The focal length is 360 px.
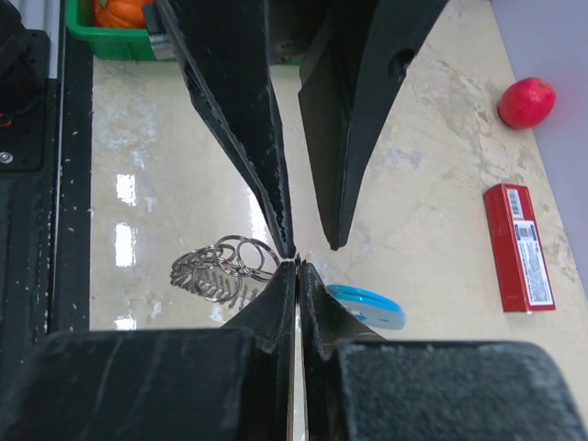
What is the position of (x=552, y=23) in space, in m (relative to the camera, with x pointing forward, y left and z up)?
(0.587, -0.413, 0.333)

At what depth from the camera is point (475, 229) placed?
54.9cm

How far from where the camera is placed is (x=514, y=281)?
0.50 metres

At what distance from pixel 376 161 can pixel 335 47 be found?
0.45 meters

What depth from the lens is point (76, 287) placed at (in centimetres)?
41.0

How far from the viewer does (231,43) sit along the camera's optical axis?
0.265 feet

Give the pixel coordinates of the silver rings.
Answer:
(220, 269)

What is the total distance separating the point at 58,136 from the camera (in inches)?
17.88

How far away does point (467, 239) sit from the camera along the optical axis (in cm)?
54.0

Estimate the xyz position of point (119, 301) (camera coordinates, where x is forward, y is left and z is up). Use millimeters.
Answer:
(415, 210, -88)

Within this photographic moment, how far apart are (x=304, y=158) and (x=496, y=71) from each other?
420mm

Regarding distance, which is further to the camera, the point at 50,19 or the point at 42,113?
the point at 50,19

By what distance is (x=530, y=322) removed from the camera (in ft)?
1.72

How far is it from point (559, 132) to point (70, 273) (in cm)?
74.2

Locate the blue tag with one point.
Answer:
[367, 307]

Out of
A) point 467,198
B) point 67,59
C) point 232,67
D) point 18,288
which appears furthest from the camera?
point 467,198

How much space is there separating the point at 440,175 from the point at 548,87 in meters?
0.22

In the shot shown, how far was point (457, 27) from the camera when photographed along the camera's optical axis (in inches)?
26.07

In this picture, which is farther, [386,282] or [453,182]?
[453,182]
